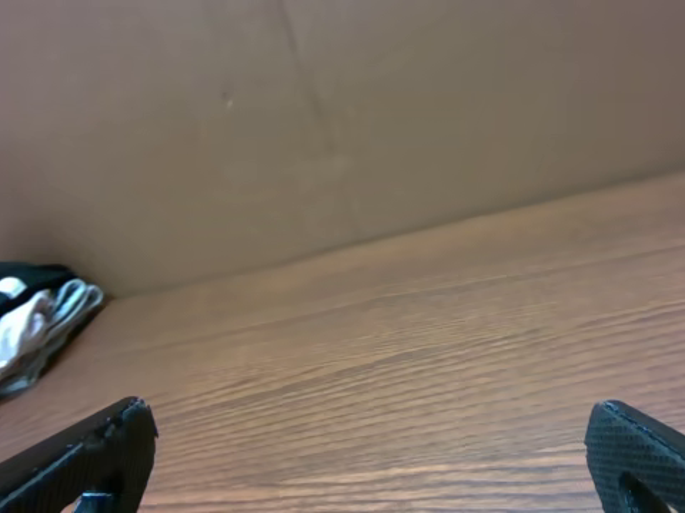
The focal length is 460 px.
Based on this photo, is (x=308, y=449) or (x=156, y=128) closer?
(x=308, y=449)

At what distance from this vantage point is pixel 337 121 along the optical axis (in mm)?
571

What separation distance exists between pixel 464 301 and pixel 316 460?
208mm

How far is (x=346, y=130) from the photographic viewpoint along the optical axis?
57.5cm

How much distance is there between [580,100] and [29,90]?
0.67m

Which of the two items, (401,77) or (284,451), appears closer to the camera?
(284,451)

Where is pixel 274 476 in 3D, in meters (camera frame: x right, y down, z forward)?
(-0.048, 0.158, 0.335)

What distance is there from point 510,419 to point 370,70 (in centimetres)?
40.7

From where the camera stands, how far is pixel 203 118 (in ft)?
1.93

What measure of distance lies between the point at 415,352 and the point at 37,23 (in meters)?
0.56

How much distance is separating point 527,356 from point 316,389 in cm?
17.9

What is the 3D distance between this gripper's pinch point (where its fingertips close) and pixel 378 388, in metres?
0.30

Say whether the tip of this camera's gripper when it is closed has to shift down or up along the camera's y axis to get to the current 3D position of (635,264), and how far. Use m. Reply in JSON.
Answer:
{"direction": "up", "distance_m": 0.027}

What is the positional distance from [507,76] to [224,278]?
0.47 m

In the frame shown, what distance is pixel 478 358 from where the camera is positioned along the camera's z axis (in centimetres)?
37.3

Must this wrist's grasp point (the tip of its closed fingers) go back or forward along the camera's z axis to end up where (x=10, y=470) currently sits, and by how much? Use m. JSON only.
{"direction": "back", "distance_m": 0.030}

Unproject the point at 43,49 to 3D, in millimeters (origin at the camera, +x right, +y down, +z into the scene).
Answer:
(-353, -246, 565)

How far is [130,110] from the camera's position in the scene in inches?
23.32

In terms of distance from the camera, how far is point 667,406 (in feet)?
0.91

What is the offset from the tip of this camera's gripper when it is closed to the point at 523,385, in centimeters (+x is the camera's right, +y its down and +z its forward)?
(12.7, 6.0, 23.7)

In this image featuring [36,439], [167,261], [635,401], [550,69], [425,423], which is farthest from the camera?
[167,261]

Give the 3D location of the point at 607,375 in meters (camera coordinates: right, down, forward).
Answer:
(0.186, 0.084, 0.313)

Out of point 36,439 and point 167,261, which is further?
point 167,261

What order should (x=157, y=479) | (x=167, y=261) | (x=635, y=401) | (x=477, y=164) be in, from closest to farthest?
(x=635, y=401) < (x=157, y=479) < (x=477, y=164) < (x=167, y=261)

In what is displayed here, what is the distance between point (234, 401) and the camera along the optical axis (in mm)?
429

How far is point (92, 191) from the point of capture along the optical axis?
0.66 m

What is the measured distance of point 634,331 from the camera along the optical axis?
0.34 metres
